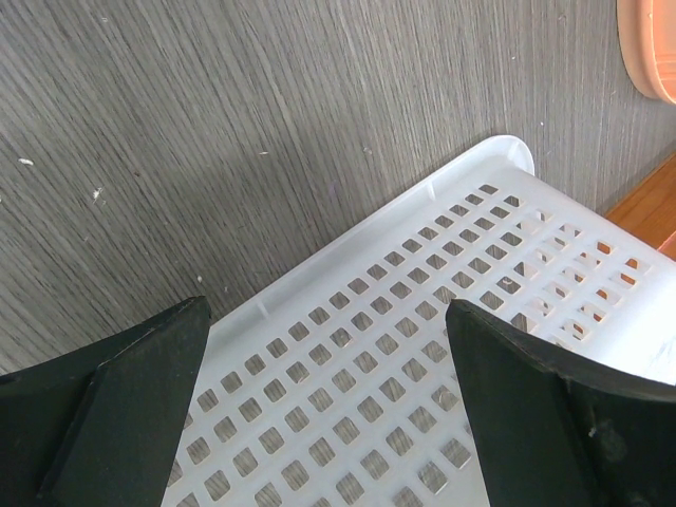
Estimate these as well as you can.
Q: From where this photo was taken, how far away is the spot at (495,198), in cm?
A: about 20 centimeters
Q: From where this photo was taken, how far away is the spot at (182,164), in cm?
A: about 13 centimeters
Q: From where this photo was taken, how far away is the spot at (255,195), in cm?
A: about 15 centimeters
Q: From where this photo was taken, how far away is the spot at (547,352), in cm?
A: about 9 centimeters
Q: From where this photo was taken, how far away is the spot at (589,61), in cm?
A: about 24 centimeters
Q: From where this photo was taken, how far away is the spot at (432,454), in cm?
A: about 13 centimeters
